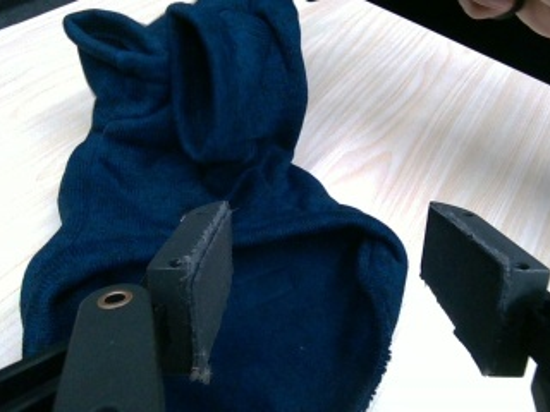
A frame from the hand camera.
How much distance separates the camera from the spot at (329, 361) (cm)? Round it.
about 21 centimeters
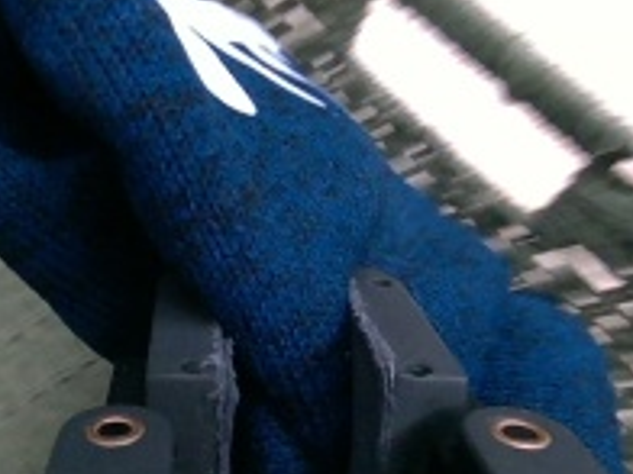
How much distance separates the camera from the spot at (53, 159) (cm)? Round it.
about 10 centimeters
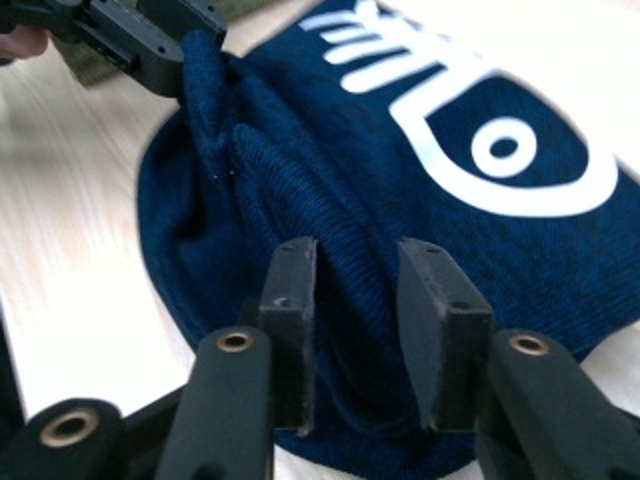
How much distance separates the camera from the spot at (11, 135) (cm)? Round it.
about 30 centimeters
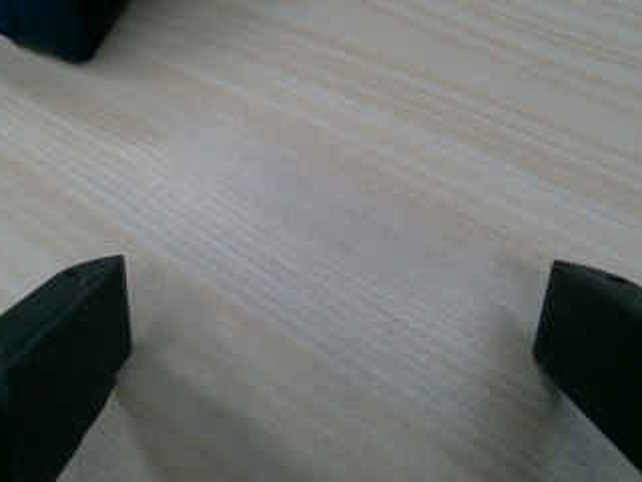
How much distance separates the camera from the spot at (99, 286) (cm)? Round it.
about 7 centimeters
